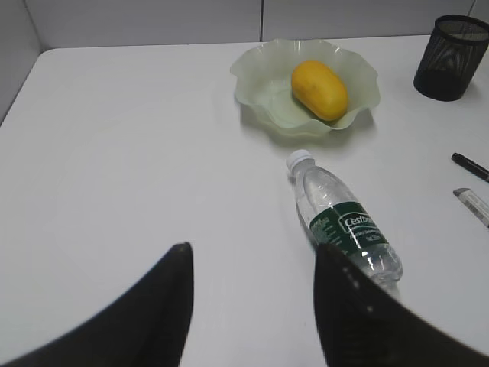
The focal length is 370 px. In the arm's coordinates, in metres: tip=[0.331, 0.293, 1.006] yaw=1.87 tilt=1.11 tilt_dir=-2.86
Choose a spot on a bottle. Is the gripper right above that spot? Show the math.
Bottle: pixel (331, 212)
Going straight down, the gripper lands: below the picture
Gap right in the picture ≈ 0.091 m
Gap up in the picture ≈ 0.167 m
Picture right, in the arm's axes = (cos(yaw), sin(yaw)) = (cos(1.87), sin(1.87)) = (-0.295, 0.956)
Picture up, in the arm's axes = (-sin(yaw), cos(yaw)) = (-0.956, -0.295)
Move = gap right · picture right + gap up · picture up = 0.091 · (-0.295, 0.956) + 0.167 · (-0.956, -0.295) = (-0.186, 0.038) m
New position = tip + move = (0.331, 0.293) + (-0.186, 0.038) = (0.145, 0.331) m
Distance to move = √((-0.186)² + 0.038²) = 0.190 m
Lined up (within 0.02 m)? 0.190 ≥ 0.02, so no
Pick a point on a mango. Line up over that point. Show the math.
Mango: pixel (318, 87)
Going straight down, the gripper lands: below the picture
Gap right in the picture ≈ 0.103 m
Gap up in the picture ≈ 0.377 m
Picture right, in the arm's axes = (cos(yaw), sin(yaw)) = (cos(1.87), sin(1.87)) = (-0.295, 0.956)
Picture up, in the arm's axes = (-sin(yaw), cos(yaw)) = (-0.956, -0.295)
Move = gap right · picture right + gap up · picture up = 0.103 · (-0.295, 0.956) + 0.377 · (-0.956, -0.295) = (-0.391, -0.013) m
New position = tip + move = (0.331, 0.293) + (-0.391, -0.013) = (-0.060, 0.280) m
Distance to move = √((-0.391)² + (-0.013)²) = 0.391 m
Already lined up (within 0.02 m)? 0.391 ≥ 0.02, so no
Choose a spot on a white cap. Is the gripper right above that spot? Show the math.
White cap: pixel (301, 154)
Going straight down, the gripper lands: below the picture
Gap right in the picture ≈ 0.070 m
Gap up in the picture ≈ 0.259 m
Picture right, in the arm's axes = (cos(yaw), sin(yaw)) = (cos(1.87), sin(1.87)) = (-0.295, 0.956)
Picture up, in the arm's axes = (-sin(yaw), cos(yaw)) = (-0.956, -0.295)
Move = gap right · picture right + gap up · picture up = 0.070 · (-0.295, 0.956) + 0.259 · (-0.956, -0.295) = (-0.268, -0.009) m
New position = tip + move = (0.331, 0.293) + (-0.268, -0.009) = (0.063, 0.284) m
Distance to move = √((-0.268)² + (-0.009)²) = 0.268 m
Lined up (within 0.02 m)? 0.268 ≥ 0.02, so no
